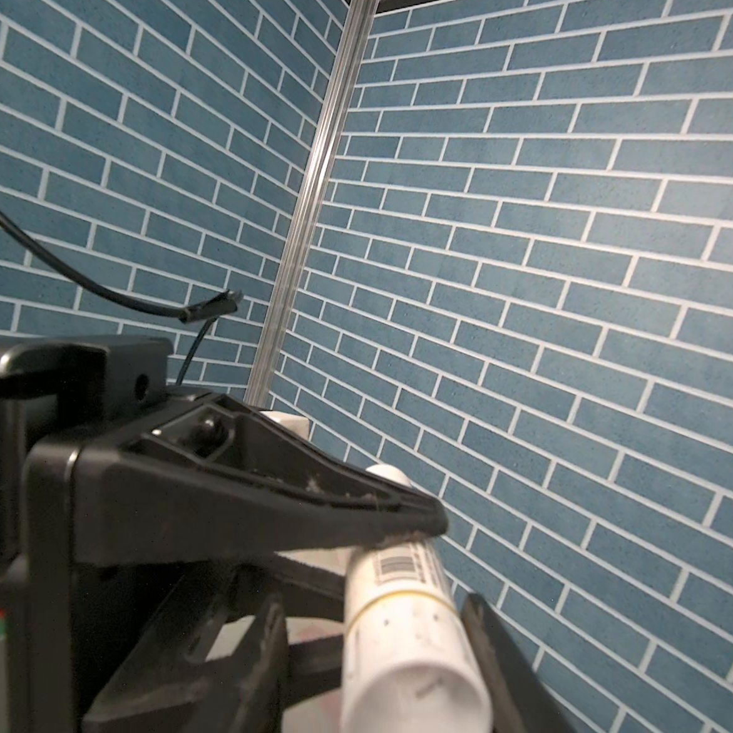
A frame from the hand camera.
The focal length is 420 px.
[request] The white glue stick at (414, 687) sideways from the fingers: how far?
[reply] right by 0.8 cm
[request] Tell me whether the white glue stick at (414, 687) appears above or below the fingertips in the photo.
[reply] below
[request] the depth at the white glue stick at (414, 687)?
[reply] about 7.0 cm
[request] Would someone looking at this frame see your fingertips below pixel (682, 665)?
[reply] no
